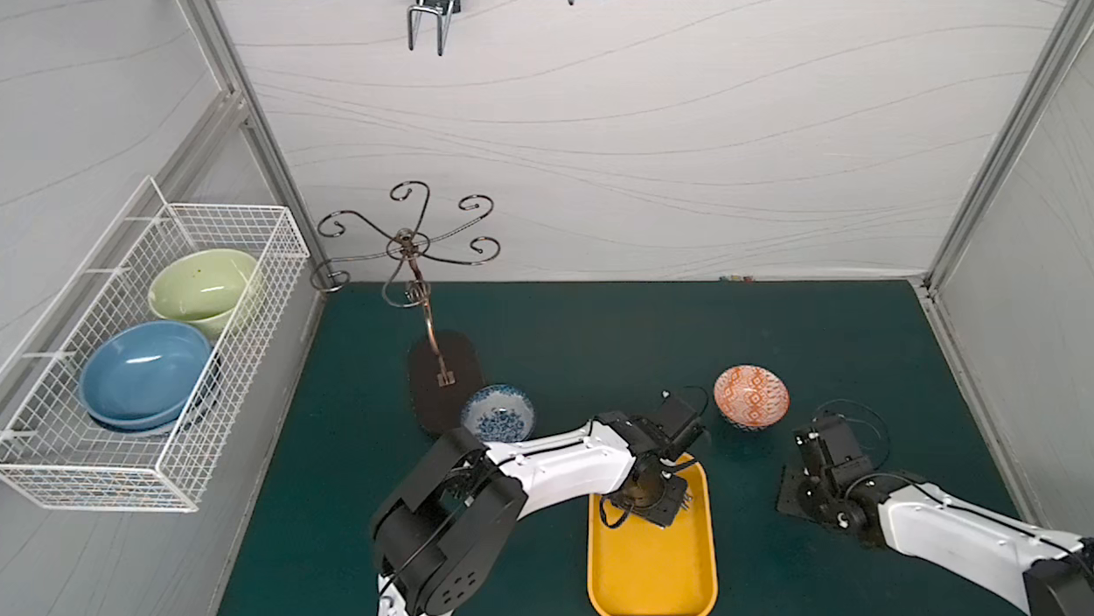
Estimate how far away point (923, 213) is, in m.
1.165
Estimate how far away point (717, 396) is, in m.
1.017
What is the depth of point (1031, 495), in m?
1.012
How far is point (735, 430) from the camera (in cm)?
98.6
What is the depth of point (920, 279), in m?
1.285
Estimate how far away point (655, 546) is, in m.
0.903
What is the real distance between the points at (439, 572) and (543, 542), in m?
0.120
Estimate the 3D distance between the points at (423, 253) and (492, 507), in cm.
43.7
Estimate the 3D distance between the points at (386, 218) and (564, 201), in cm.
34.7
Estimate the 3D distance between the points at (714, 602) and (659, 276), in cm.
64.8
